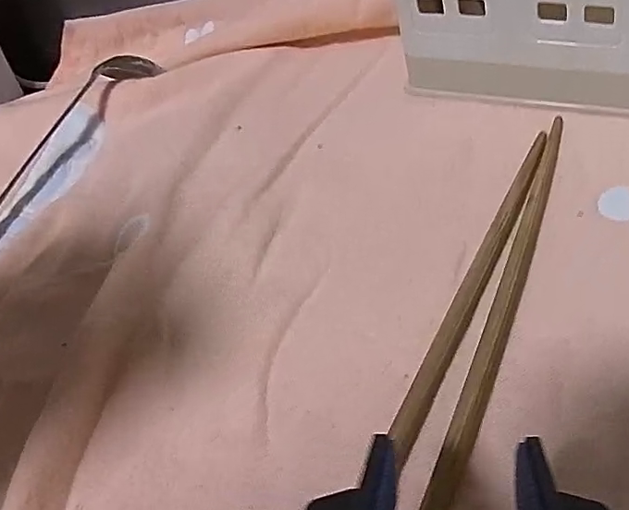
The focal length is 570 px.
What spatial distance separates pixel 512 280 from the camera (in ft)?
0.62

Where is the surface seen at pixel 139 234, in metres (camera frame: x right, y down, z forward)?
(-0.087, -0.011, 0.273)

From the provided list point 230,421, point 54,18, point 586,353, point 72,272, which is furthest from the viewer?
point 54,18

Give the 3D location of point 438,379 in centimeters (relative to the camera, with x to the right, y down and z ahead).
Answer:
(3.8, 3.8, 17.0)

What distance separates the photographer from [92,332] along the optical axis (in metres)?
0.23

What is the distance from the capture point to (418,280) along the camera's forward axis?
0.20m

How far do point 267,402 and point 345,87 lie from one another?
0.675 ft

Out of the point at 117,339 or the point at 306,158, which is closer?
the point at 117,339

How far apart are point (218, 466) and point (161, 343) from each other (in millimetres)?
63

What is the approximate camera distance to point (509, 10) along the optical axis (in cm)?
23.9

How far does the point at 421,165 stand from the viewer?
0.25m

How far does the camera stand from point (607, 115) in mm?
245

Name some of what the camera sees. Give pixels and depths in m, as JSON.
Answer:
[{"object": "metal spoon", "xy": [128, 66], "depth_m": 0.387}, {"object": "peach towel", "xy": [266, 256], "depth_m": 0.235}]

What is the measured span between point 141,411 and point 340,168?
0.14 m

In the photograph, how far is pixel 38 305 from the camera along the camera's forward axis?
0.862 feet

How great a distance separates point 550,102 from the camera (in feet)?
0.85

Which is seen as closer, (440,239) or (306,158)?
(440,239)

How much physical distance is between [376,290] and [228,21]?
0.992ft
